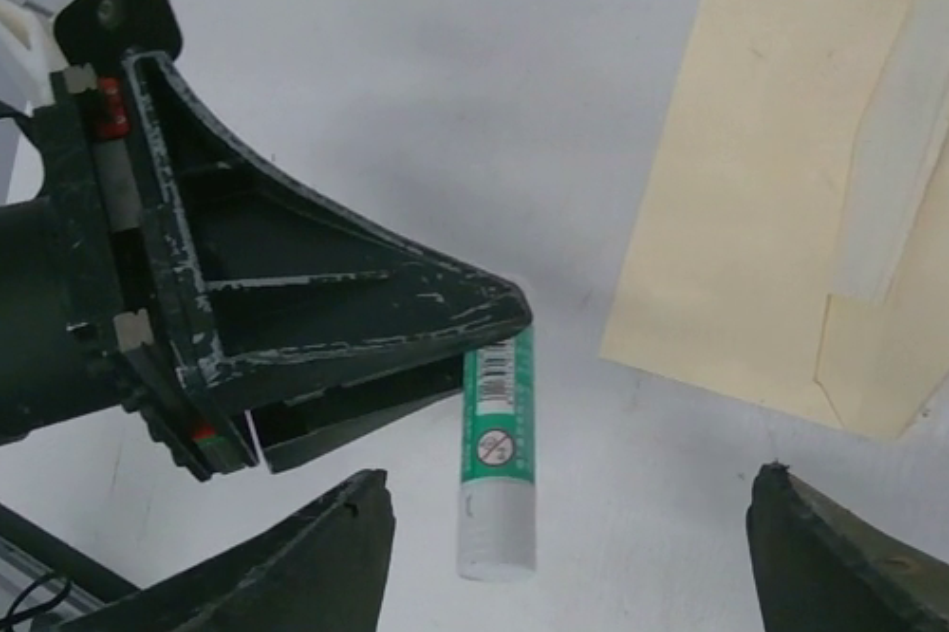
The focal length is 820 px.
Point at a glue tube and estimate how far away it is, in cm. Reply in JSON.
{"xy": [500, 367], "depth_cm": 21.5}
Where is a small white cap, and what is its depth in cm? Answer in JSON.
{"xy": [494, 500], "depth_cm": 20.1}
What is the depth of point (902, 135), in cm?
30.2
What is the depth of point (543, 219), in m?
0.381
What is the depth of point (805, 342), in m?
0.315
